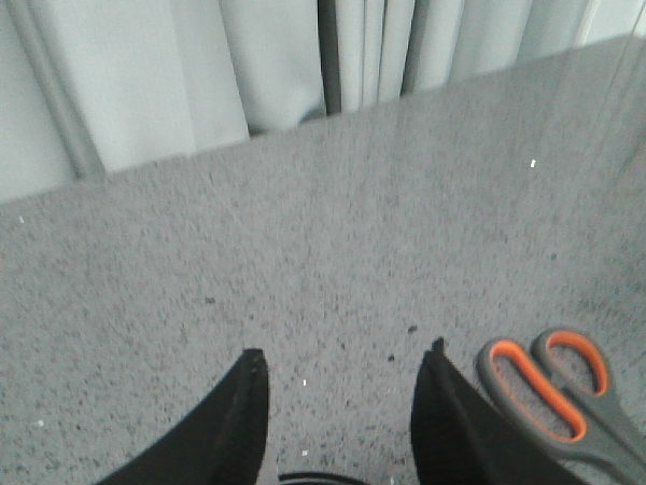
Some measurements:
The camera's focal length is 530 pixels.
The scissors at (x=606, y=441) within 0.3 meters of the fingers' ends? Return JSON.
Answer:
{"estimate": true}
